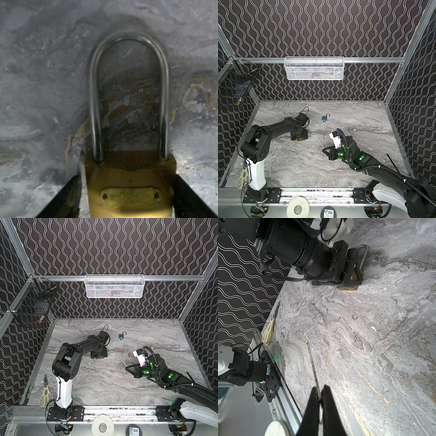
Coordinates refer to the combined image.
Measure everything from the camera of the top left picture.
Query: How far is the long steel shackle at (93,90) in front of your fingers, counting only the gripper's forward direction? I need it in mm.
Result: 14 millimetres.
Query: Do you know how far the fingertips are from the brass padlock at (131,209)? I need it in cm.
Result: 1.6 centimetres.
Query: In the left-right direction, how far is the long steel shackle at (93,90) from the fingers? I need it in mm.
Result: 20 millimetres left.
